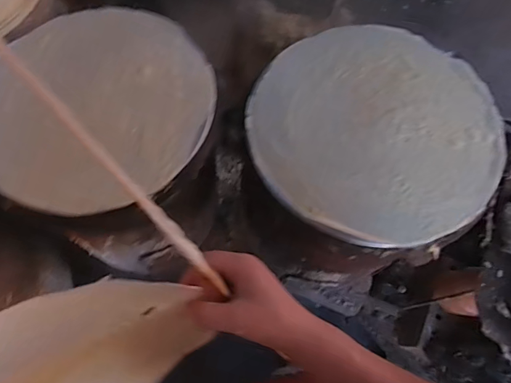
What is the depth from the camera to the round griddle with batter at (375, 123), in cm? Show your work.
Edge pixels: (246, 136), (504, 136)
Physical span across the view ≈ 39.9 cm
Span in the image = 504 - 246 = 258 px
Focal length ≈ 420 px
Distance from the camera = focal length * physical span / span in the image = 420 * 39.9 / 258 = 65.0 cm
